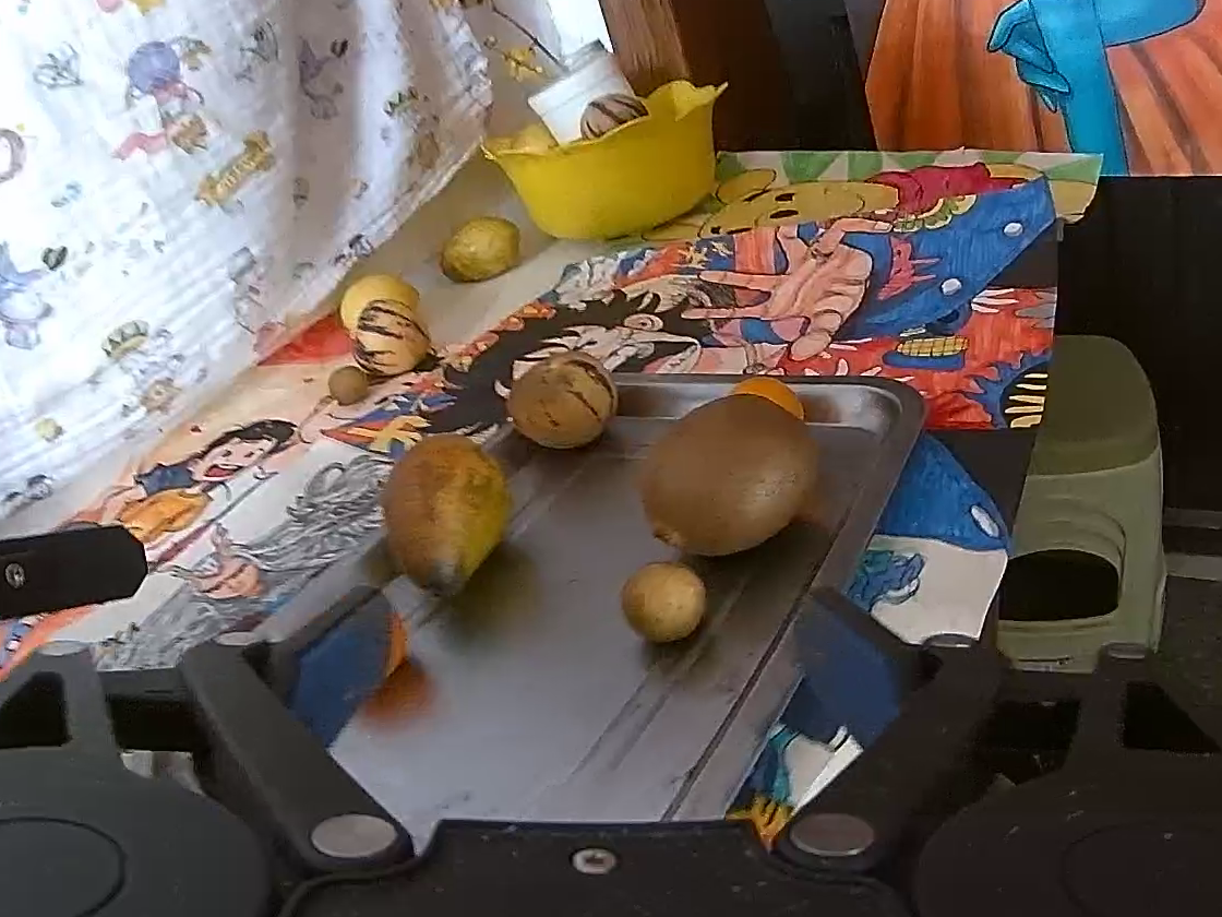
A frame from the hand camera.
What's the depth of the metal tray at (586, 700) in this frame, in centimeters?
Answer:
about 24.3 centimeters
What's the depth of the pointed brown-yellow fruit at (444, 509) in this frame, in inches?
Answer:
about 11.7 inches
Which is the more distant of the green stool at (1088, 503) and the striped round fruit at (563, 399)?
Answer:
the green stool
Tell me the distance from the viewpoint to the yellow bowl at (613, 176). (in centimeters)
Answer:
about 61.5 centimeters
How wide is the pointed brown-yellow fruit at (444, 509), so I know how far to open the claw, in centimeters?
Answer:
about 5.0 centimeters
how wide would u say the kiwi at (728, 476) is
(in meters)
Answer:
about 0.062 meters
